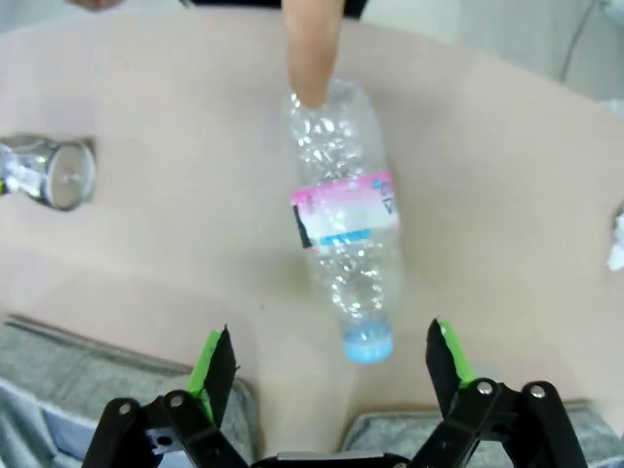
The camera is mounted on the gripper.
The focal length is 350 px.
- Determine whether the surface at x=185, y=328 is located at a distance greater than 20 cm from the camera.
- Yes.
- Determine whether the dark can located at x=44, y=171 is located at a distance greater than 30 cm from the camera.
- No.
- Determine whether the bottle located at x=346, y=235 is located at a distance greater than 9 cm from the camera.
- Yes.
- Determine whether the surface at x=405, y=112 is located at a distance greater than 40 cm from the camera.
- No.
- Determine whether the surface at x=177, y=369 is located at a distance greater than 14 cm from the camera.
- Yes.
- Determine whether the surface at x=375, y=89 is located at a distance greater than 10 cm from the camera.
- Yes.
